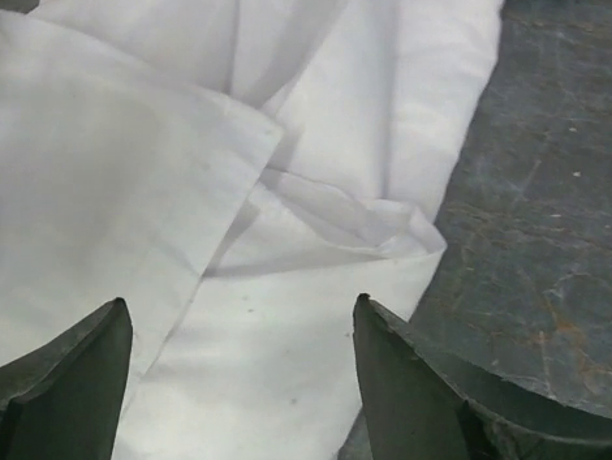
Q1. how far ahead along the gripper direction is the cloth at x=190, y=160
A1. Moving straight along its axis, the tool tip reaches the level of the cloth at x=190, y=160 after 126mm.

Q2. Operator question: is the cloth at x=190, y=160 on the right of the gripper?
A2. Nope

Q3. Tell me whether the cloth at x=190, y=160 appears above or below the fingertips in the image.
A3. The cloth at x=190, y=160 appears above the fingertips in the image.

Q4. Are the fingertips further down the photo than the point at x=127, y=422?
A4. Nope.

